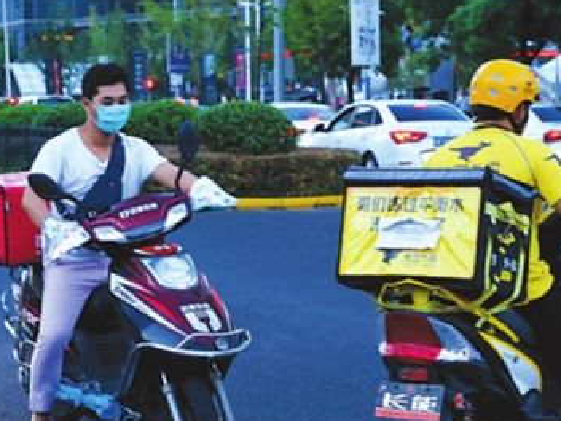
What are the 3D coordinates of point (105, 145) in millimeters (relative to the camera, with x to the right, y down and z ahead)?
(-764, -282, 6236)

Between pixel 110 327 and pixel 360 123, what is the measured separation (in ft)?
62.7

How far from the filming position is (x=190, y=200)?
585cm

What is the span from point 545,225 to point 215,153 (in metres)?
16.5

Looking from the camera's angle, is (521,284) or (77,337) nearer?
(521,284)

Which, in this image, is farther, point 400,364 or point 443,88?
point 443,88

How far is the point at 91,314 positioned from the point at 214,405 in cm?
79

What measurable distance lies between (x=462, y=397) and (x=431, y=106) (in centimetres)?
2037

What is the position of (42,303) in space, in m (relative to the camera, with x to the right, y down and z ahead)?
(-1.07, 0.42, 6.40)

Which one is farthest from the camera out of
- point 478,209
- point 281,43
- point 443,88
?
point 443,88

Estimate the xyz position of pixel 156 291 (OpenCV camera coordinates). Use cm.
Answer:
(-51, 33, 581)

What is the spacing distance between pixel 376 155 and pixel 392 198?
1919 centimetres

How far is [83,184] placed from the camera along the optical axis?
6.14 m

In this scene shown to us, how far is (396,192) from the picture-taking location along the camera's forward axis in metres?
4.79

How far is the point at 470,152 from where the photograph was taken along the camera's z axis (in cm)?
499

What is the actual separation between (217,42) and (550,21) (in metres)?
30.4

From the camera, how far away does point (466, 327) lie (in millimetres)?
4780

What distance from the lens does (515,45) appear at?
4138 centimetres

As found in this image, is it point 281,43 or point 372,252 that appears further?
point 281,43

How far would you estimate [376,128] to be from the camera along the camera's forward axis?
2420 cm

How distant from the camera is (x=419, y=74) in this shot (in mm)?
79648

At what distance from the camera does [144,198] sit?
5.79m

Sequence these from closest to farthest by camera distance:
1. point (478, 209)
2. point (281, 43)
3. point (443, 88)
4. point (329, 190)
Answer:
point (478, 209)
point (329, 190)
point (281, 43)
point (443, 88)
